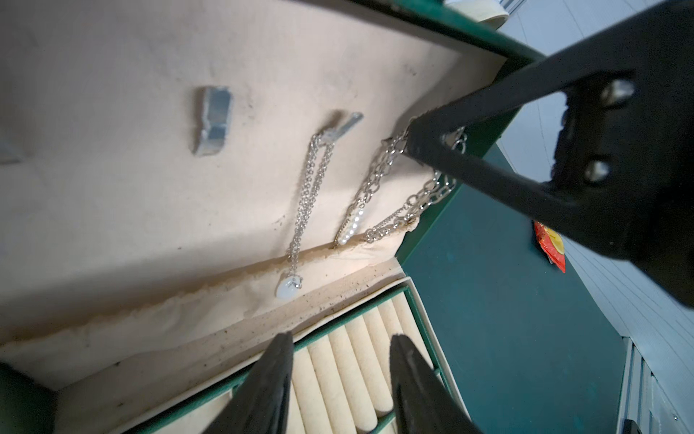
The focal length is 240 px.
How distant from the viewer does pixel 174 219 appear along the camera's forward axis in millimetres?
87

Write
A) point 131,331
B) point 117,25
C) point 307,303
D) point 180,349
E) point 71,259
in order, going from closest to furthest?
point 117,25
point 71,259
point 131,331
point 180,349
point 307,303

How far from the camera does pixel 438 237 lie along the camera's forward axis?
349 millimetres

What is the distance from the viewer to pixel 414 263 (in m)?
0.307

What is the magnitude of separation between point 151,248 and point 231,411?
63mm

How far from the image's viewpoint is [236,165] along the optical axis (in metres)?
0.086

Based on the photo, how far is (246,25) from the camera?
61 mm

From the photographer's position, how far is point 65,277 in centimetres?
8.1

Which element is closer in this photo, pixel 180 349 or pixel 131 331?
pixel 131 331

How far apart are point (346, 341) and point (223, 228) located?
12.2cm

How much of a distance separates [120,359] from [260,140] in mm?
127

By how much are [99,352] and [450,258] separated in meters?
0.352

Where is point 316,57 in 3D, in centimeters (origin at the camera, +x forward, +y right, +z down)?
(7.4, -0.8, -4.4)

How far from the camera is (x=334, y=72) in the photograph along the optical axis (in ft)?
0.265

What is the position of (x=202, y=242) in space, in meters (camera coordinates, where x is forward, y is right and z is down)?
(0.102, -0.059, 0.013)

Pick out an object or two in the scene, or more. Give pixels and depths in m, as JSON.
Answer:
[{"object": "small metal hook", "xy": [343, 126], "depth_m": 0.097}, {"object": "raised lid", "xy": [149, 158], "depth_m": 0.070}]

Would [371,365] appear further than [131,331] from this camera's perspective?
Yes

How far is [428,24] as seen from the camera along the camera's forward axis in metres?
0.085
